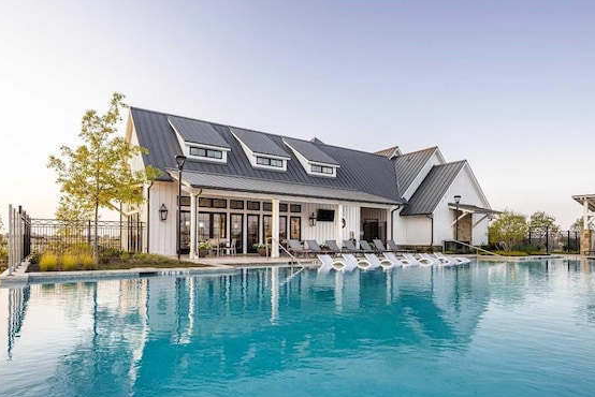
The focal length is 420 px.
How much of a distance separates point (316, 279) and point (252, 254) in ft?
27.9

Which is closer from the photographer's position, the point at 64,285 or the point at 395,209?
the point at 64,285

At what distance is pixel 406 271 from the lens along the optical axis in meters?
17.1

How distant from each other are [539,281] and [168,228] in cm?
1515

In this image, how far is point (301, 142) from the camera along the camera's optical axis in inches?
1103

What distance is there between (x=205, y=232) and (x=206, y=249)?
1.72m

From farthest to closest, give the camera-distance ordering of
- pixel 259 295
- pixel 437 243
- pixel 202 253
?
pixel 437 243
pixel 202 253
pixel 259 295

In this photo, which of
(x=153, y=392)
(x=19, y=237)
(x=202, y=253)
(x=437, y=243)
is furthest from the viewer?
(x=437, y=243)

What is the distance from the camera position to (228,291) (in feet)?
36.7

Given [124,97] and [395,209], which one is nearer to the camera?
[124,97]

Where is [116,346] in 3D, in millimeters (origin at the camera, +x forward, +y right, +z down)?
(5787, -2512, 2048)

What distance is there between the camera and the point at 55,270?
13.3 m

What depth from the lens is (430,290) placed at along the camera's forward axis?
12.1 m

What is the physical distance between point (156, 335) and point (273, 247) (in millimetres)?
14013

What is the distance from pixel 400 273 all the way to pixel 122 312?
37.5 feet

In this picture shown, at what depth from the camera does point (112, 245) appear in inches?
876

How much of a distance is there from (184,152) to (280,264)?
7763 millimetres

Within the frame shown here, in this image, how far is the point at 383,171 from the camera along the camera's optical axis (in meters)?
31.2

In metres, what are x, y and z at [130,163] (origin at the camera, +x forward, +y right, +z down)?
(21.25, -8.57, -1.79)

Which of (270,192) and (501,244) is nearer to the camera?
(270,192)

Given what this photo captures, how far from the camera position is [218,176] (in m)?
20.6

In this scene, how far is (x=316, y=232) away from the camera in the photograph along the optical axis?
970 inches

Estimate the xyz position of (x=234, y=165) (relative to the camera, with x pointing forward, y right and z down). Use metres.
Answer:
(22.45, -3.39, -1.77)
